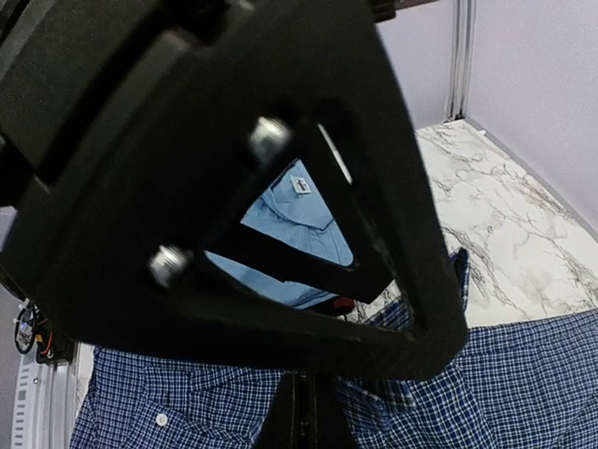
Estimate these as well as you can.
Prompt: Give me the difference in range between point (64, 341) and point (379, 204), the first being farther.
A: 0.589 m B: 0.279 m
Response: B

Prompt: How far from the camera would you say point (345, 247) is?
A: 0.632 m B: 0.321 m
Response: B

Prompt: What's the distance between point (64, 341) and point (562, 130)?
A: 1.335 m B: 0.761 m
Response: B

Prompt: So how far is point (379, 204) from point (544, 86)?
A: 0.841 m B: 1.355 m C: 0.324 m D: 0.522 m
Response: D

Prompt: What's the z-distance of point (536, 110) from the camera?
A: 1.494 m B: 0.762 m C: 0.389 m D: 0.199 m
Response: C

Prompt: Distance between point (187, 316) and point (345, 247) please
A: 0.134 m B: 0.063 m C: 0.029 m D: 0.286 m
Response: D

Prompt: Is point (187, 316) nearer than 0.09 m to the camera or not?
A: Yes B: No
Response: A

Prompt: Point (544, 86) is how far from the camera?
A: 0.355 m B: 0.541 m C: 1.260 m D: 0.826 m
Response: A

